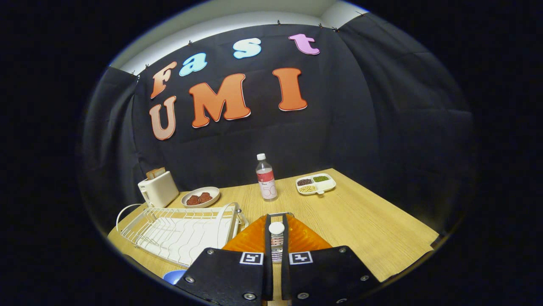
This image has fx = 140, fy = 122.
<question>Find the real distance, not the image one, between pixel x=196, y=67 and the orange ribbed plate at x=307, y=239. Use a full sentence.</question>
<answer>Between pixel x=196, y=67 and the orange ribbed plate at x=307, y=239, the distance is 105.3 cm.</answer>
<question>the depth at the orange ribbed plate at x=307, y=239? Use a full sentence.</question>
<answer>In this image, the depth of the orange ribbed plate at x=307, y=239 is roughly 8.6 cm.</answer>
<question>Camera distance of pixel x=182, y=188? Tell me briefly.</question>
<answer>The range from the camera to pixel x=182, y=188 is 75.4 cm.</answer>
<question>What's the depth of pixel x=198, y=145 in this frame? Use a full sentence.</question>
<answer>Seen from the camera, pixel x=198, y=145 lies at a depth of 70.5 cm.</answer>
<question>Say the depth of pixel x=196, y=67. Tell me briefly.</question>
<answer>Along the camera's viewing axis, pixel x=196, y=67 is 59.3 cm out.</answer>
